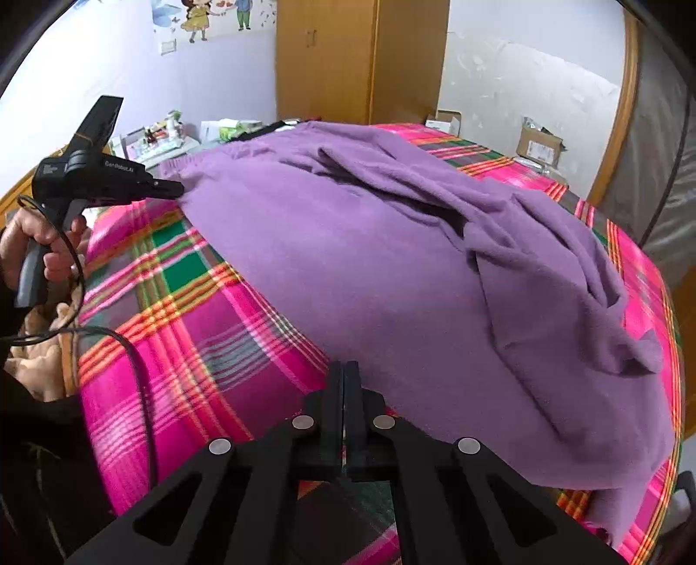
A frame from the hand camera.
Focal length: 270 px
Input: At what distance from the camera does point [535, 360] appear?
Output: Its depth is about 12.2 centimetres.
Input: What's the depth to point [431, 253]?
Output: I'd say 19.1 centimetres.
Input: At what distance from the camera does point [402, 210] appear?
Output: It's 22.1 centimetres away.
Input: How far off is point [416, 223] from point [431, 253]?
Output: ~3.8 centimetres
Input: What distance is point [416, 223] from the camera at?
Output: Roughly 21.4 centimetres from the viewpoint.
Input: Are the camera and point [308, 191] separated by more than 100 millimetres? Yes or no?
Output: Yes
